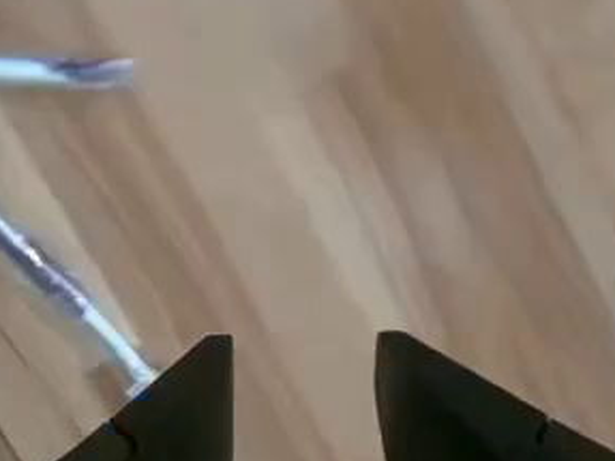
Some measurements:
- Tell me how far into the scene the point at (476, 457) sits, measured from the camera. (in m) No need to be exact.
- I'd estimate 0.07 metres.
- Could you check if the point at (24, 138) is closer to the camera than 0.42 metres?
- yes
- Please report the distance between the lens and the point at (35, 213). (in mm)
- Around 266 millimetres.
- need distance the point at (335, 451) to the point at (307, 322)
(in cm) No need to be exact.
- My estimate is 5 centimetres.
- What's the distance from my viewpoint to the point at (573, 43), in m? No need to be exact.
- 0.22 metres from the camera.
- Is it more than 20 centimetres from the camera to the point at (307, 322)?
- yes
